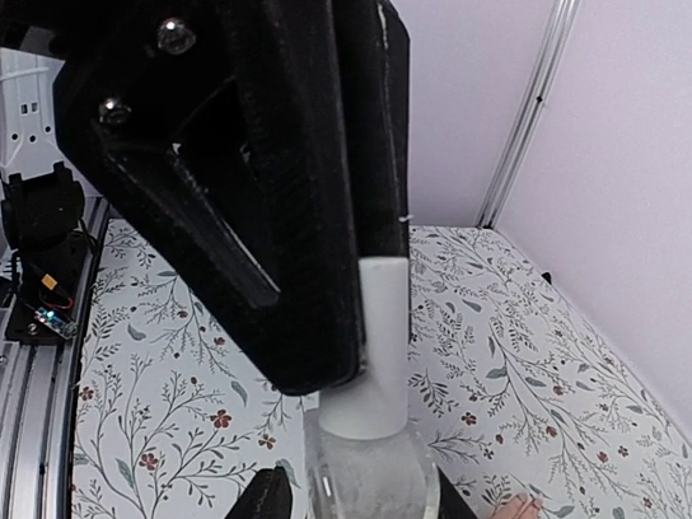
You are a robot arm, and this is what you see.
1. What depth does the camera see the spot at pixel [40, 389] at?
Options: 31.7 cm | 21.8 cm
31.7 cm
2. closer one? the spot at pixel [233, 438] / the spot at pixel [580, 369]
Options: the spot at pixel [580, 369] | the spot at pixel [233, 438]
the spot at pixel [233, 438]
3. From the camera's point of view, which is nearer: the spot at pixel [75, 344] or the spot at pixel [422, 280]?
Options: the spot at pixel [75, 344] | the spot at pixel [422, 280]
the spot at pixel [75, 344]
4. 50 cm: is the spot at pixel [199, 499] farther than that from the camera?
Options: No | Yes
No
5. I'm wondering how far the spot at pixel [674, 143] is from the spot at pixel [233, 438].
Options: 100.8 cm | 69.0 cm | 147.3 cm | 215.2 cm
69.0 cm
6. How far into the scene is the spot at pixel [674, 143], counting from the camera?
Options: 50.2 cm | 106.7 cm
50.2 cm
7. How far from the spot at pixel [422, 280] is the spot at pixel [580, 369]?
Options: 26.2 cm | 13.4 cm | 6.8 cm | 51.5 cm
26.2 cm
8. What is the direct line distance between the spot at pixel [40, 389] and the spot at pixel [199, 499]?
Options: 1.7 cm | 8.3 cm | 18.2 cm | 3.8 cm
18.2 cm
